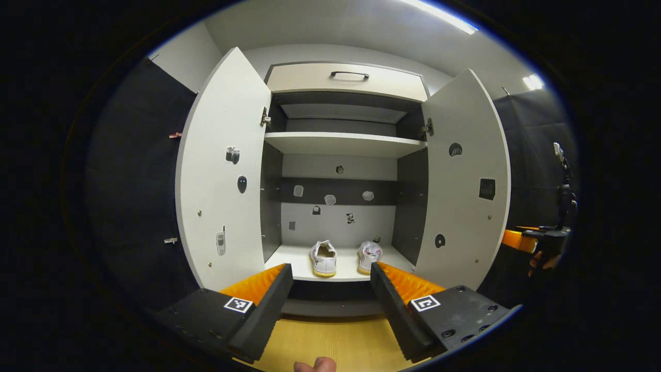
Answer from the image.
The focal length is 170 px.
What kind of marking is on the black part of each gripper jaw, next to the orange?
A black-and-white square tag
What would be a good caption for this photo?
A gripper with orange fingers reaches toward an open white cabinet with a pair of shoes inside.
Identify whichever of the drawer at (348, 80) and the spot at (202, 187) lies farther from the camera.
The drawer at (348, 80).
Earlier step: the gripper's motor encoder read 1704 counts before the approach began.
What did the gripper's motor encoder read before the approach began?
It read 1704 counts.
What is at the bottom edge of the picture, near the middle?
It looks like the tips of a person's fingers.
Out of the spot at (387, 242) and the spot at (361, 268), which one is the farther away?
The spot at (387, 242).
